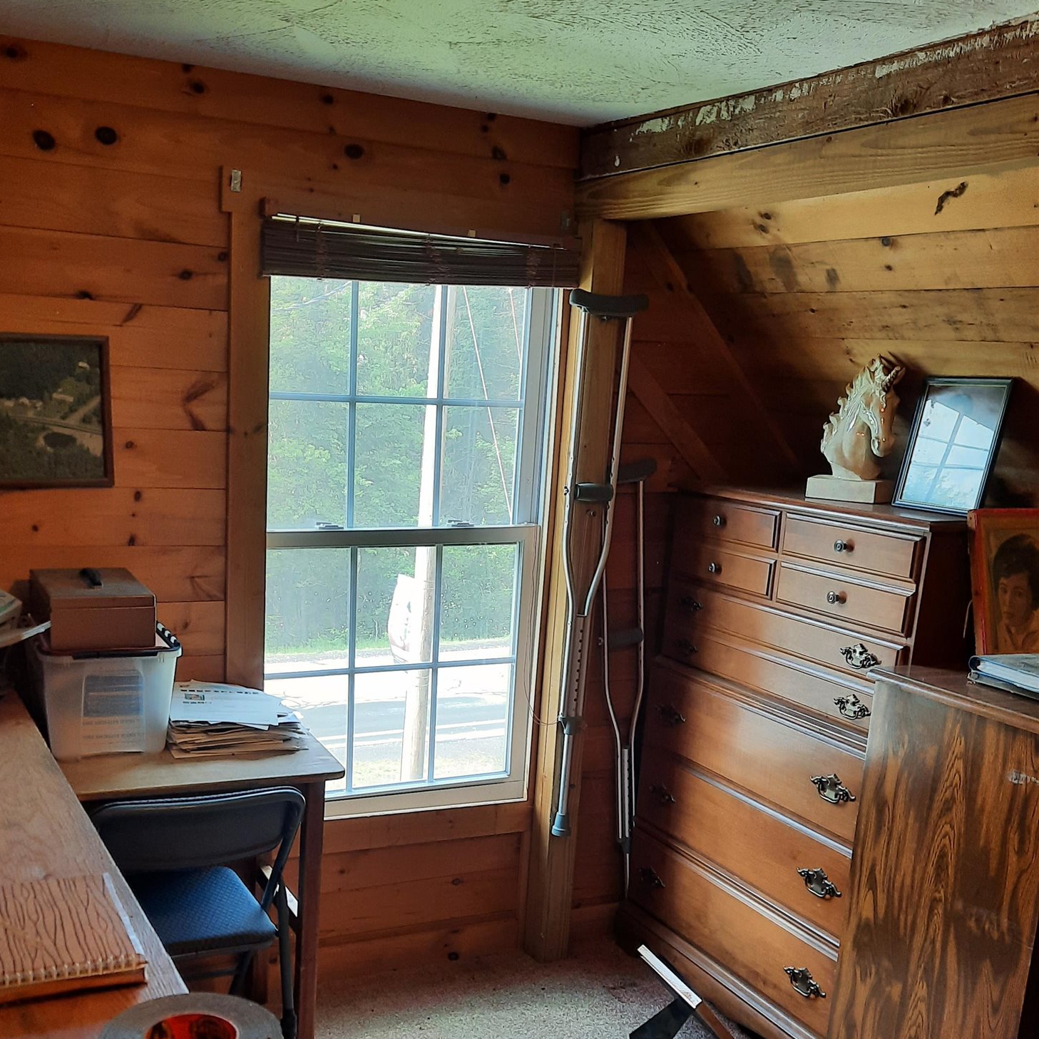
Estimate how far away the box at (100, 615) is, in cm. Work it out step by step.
Endpoints: (30, 610), (156, 610)
Actual span ≈ 28.0 cm
Span in the image = 156 − 30 = 126 px
Focal length ≈ 1190 px
Distance = focal length × actual span ÷ span in the image = 1190 × 28.0 ÷ 126 = 264.4 cm
